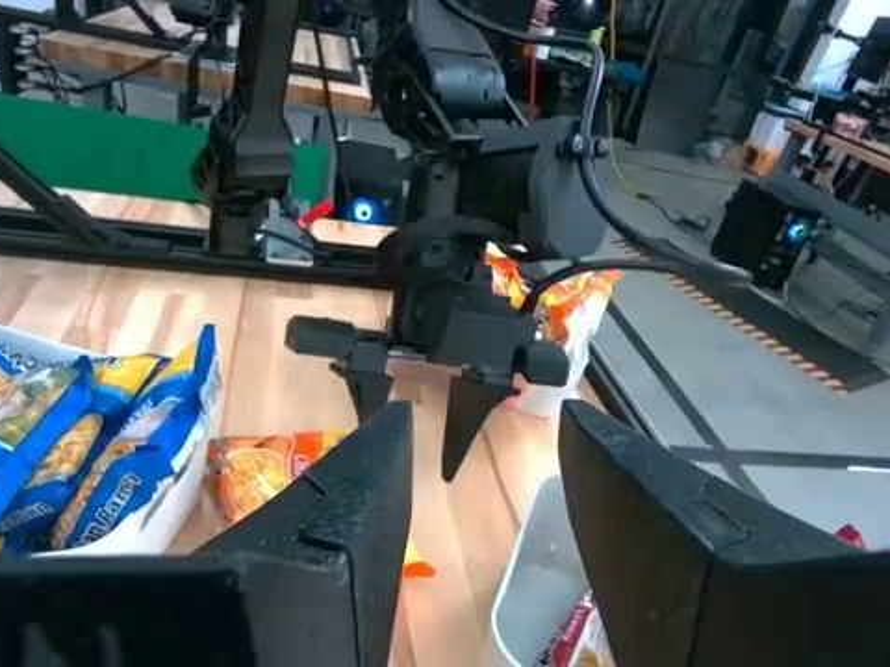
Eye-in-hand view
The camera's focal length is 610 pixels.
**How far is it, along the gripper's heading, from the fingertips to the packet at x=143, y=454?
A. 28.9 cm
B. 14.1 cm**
B. 14.1 cm

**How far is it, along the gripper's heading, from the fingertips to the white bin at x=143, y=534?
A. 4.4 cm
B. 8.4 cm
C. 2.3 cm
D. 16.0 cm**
D. 16.0 cm

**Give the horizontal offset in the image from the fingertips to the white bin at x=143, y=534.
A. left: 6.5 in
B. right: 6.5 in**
A. left: 6.5 in

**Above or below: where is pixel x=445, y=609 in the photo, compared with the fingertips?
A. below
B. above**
A. below

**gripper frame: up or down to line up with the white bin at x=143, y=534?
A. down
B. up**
A. down

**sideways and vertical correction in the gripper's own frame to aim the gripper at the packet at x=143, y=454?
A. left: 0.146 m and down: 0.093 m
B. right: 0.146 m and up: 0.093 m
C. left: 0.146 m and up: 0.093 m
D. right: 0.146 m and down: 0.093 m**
A. left: 0.146 m and down: 0.093 m

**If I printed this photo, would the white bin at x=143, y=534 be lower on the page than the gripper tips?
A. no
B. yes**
B. yes

